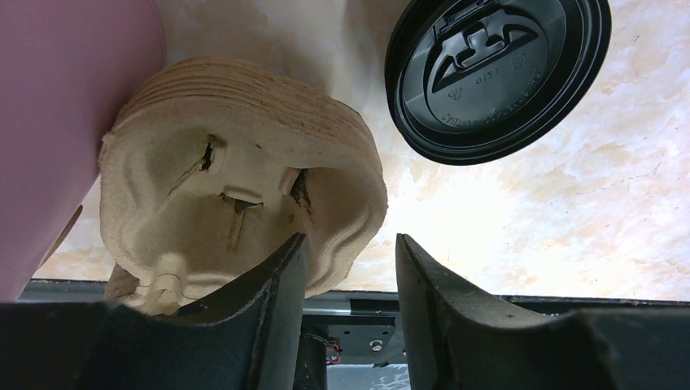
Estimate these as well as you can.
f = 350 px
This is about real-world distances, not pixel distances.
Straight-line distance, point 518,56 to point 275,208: 5.3 inches.
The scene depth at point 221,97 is 4.1 inches.
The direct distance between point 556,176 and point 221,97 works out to 9.1 inches.
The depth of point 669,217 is 11.3 inches.
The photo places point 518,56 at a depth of 6.2 inches.
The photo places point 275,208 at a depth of 7.0 inches.
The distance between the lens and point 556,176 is 9.6 inches.
